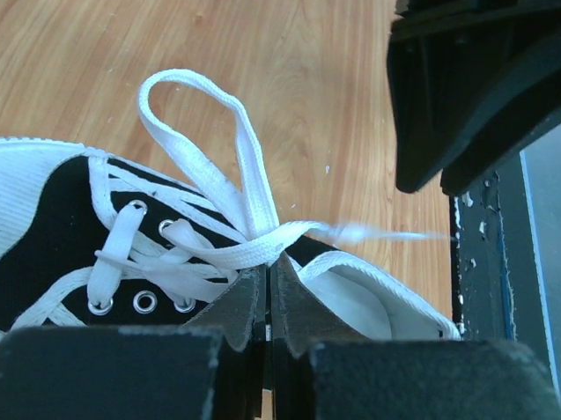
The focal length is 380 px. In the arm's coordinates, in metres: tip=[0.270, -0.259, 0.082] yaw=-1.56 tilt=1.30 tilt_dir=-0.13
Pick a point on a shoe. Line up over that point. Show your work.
Shoe: pixel (52, 235)
Spot straight below the gripper: (207, 287)
Gap right in the picture: about -0.077 m
Gap up in the picture: about 0.007 m
Picture right, in the arm's axes = (cos(yaw), sin(yaw)) = (cos(-1.56), sin(-1.56)) = (0.011, -1.000)
Picture up, in the arm's axes = (-sin(yaw), cos(yaw)) = (1.000, 0.011)
Move = gap right * picture right + gap up * picture up = -0.077 * (0.011, -1.000) + 0.007 * (1.000, 0.011) = (0.006, 0.077) m
Target = tip + move = (0.270, -0.259) + (0.006, 0.077) = (0.276, -0.182) m
Length of the move = sqrt(0.006^2 + 0.077^2) = 0.077 m
Lined up before moving (within 0.02 m)? 0.077 >= 0.02, so no
